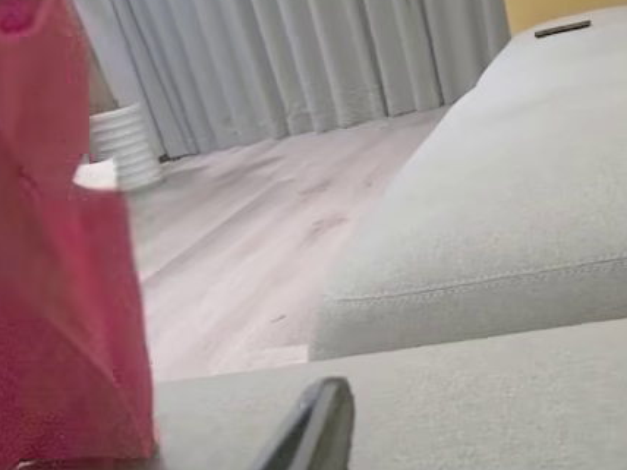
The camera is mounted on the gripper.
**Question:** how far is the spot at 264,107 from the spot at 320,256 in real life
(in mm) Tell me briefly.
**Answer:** The spot at 264,107 lies at a distance from the spot at 320,256 of about 2362 millimeters.

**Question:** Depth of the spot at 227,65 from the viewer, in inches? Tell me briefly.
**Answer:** Seen from the camera, the spot at 227,65 lies at a depth of 163.3 inches.

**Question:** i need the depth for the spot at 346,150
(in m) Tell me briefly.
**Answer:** The spot at 346,150 appears at a camera distance of 3.285 meters.

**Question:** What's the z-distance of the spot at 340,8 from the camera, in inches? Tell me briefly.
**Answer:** Along the camera's viewing axis, the spot at 340,8 is 151.0 inches out.

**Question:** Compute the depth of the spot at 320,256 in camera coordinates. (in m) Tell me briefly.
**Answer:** The distance from the camera to the spot at 320,256 is 1.921 meters.

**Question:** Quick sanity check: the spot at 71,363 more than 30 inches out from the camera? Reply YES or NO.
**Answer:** NO.

